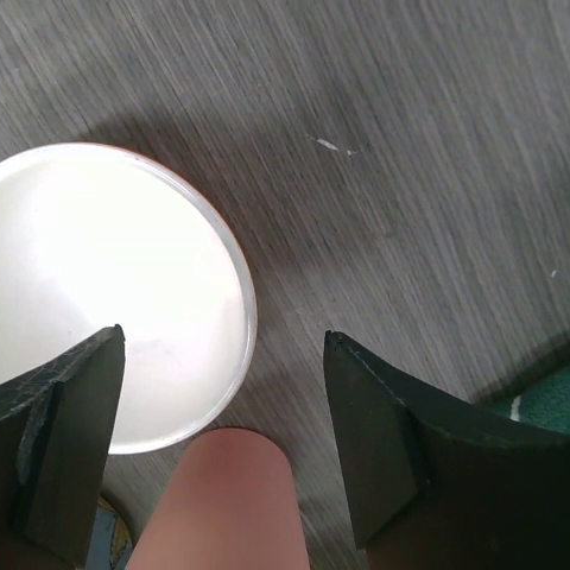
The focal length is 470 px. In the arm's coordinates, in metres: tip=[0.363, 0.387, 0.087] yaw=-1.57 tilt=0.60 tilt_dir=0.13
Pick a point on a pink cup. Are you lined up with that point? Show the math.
Pink cup: pixel (223, 498)
Going straight down, the gripper lands at: (228, 318)
Gap right in the picture: about -0.001 m
Gap up in the picture: about -0.079 m
Picture right, in the arm's axes = (cos(yaw), sin(yaw)) = (cos(-1.57), sin(-1.57)) = (0.001, -1.000)
Picture up, in the arm's axes = (-sin(yaw), cos(yaw)) = (1.000, 0.001)
Move = gap right * picture right + gap up * picture up = -0.001 * (0.001, -1.000) + (-0.079) * (1.000, 0.001) = (-0.079, 0.001) m
Goal = tip + move = (0.363, 0.387) + (-0.079, 0.001) = (0.284, 0.388) m
Length of the move = sqrt((-0.079)^2 + 0.001^2) = 0.079 m
Lined up (within 0.02 m)? 0.079 >= 0.02, so no
